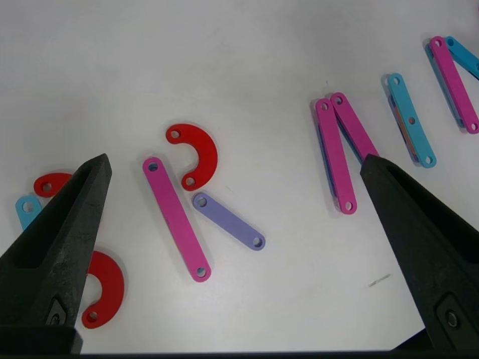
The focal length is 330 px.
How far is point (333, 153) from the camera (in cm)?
35.4
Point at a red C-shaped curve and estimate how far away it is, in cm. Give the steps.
Position in the image: (101, 310)
Edges: (99, 326), (109, 257)
Span in the image = sqrt((109 - 99)^2 + (326 - 257)^2) = 70 px
Physical span: about 6.3 cm
Distance from the camera = focal length * physical span / span in the image = 330 * 6.3 / 70 = 29.7 cm
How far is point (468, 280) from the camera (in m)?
0.07
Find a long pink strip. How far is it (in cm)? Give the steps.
Position in the image: (443, 58)
Edges: (433, 37), (475, 133)
Span in the image = sqrt((475 - 433)^2 + (133 - 37)^2) = 105 px
Physical span: about 13.1 cm
Distance from the camera = focal length * physical span / span in the image = 330 * 13.1 / 105 = 41.2 cm
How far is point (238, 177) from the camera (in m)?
0.34
